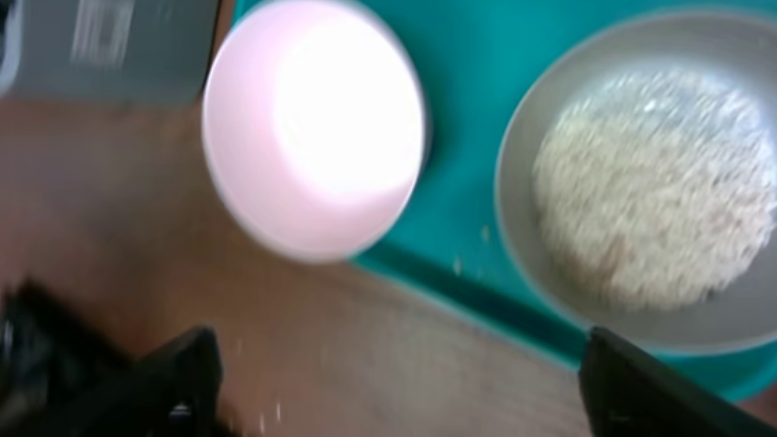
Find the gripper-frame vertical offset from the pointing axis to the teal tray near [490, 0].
6.2 cm up
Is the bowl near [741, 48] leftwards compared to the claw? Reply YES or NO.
NO
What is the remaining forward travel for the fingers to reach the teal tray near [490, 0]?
15.9 cm
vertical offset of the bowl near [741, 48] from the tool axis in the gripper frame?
5.0 cm up
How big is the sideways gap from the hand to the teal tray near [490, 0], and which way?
4.3 cm right
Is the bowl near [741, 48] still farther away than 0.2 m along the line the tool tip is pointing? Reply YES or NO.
NO
